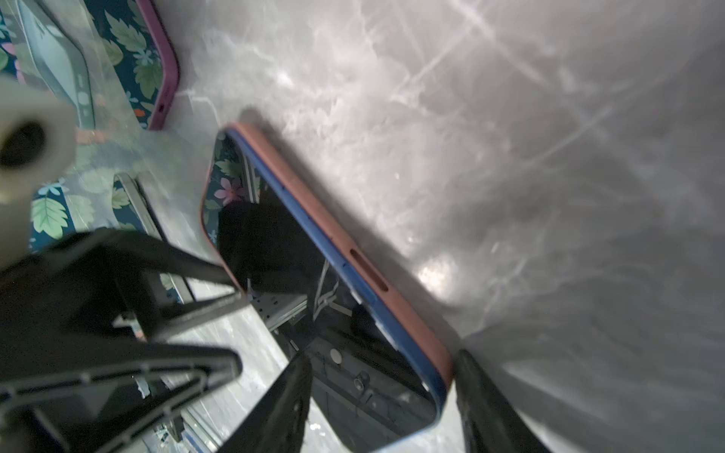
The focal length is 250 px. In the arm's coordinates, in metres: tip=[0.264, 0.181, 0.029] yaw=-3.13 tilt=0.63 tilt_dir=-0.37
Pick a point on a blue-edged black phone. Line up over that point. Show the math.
Blue-edged black phone: pixel (282, 251)
Spot straight below the gripper: (382, 355)
Offset right in the image ~ -0.054 m
Offset up in the image ~ 0.030 m
Image right, in the arm's axes = (cos(yaw), sin(yaw)) = (cos(-3.13), sin(-3.13)) = (-1.000, -0.012)
Image up, in the arm's axes = (-sin(yaw), cos(yaw)) = (0.012, -1.000)
Move = offset right * image right + offset up * image up = -0.054 * (-1.000, -0.012) + 0.030 * (0.012, -1.000) = (0.054, -0.029) m
New position = tip + move = (0.264, 0.181) + (0.054, -0.029) = (0.318, 0.152) m
Distance to move = sqrt(0.054**2 + (-0.029)**2) = 0.061 m
Lined up to begin with (within 0.02 m)? 0.061 >= 0.02, so no
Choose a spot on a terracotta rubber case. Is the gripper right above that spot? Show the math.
Terracotta rubber case: pixel (312, 205)
Spot straight below the gripper: (382, 355)
Offset right in the image ~ -0.038 m
Offset up in the image ~ 0.051 m
Image right, in the arm's axes = (cos(yaw), sin(yaw)) = (cos(-3.13), sin(-3.13)) = (-1.000, -0.012)
Image up, in the arm's axes = (-sin(yaw), cos(yaw)) = (0.012, -1.000)
Move = offset right * image right + offset up * image up = -0.038 * (-1.000, -0.012) + 0.051 * (0.012, -1.000) = (0.039, -0.051) m
New position = tip + move = (0.264, 0.181) + (0.039, -0.051) = (0.303, 0.130) m
Distance to move = sqrt(0.039**2 + (-0.051)**2) = 0.064 m
Lined up (within 0.02 m)? 0.064 >= 0.02, so no
